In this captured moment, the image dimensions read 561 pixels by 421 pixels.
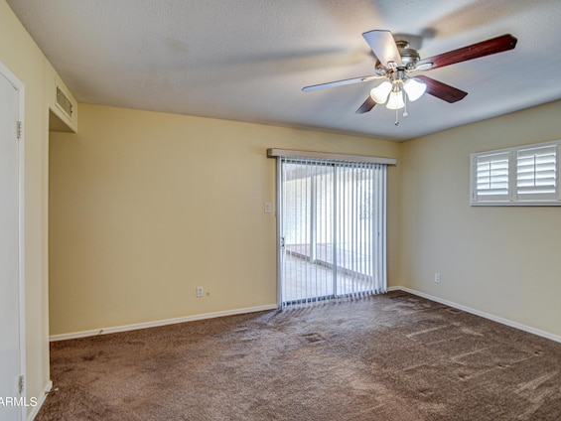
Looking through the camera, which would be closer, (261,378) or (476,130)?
(261,378)

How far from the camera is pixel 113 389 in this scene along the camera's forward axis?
2.28 m

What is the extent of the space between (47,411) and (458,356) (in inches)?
126

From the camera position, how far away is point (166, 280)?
351cm

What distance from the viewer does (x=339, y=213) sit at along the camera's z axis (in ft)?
14.4

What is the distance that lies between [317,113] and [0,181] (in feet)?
9.23

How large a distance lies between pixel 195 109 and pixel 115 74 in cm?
96

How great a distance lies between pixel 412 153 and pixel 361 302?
2.40 m

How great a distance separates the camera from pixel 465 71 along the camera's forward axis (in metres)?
2.37

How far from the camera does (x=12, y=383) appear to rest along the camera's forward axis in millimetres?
1686

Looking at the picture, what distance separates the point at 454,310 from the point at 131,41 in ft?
14.5

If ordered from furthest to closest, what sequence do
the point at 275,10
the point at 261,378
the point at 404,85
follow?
the point at 261,378 → the point at 404,85 → the point at 275,10

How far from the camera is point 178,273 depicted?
3.56 m

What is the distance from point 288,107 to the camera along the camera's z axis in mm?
3273

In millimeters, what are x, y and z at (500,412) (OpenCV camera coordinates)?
(1446, 1325, 1989)

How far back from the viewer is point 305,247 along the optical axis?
13.6ft

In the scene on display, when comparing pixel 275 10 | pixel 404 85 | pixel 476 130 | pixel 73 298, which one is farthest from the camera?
pixel 476 130

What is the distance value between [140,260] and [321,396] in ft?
7.70

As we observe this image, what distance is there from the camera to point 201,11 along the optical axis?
1.68 metres

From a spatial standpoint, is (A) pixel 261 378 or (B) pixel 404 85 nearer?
(B) pixel 404 85

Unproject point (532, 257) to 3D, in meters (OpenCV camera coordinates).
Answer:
(2.69, 0.50, 3.23)

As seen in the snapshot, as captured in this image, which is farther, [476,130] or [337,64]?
[476,130]

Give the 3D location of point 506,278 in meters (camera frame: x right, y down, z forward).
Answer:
(2.59, 0.78, 3.47)
